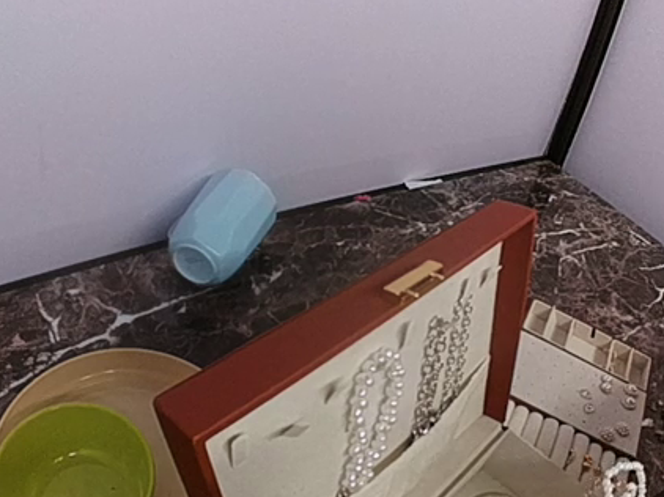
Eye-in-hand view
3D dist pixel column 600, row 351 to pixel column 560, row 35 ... 53.0cm.
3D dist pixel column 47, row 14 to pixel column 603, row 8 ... 82.6cm.
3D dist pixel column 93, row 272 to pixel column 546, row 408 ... 45.7cm.
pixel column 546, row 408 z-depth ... 43.3cm.
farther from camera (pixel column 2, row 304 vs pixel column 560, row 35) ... Pixel column 560, row 35.
